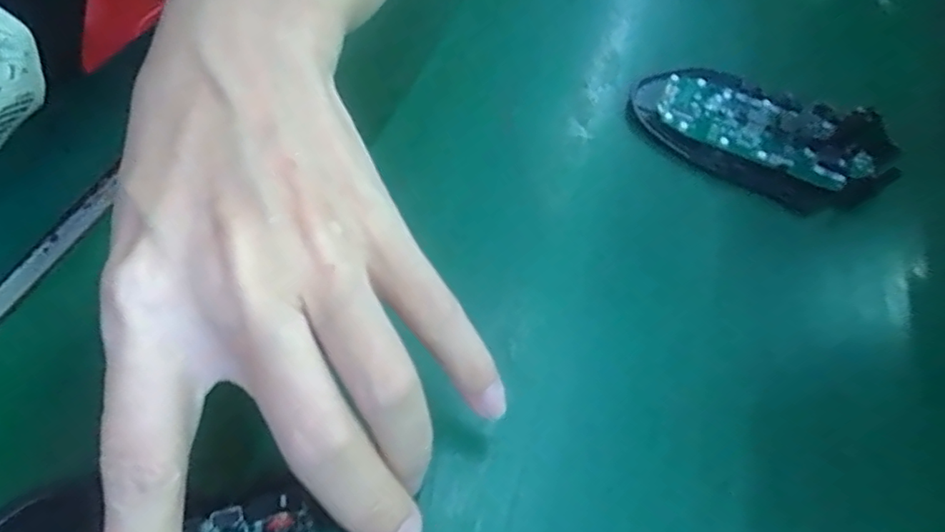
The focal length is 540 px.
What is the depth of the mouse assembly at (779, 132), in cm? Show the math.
Edges: (628, 108), (900, 175)
Physical span ≈ 13.0 cm
Span in pixels = sqrt((900 - 628)^2 + (175 - 108)^2) = 280 px
Depth = focal length * physical span / span in pixels = 540 * 13.0 / 280 = 25.1 cm
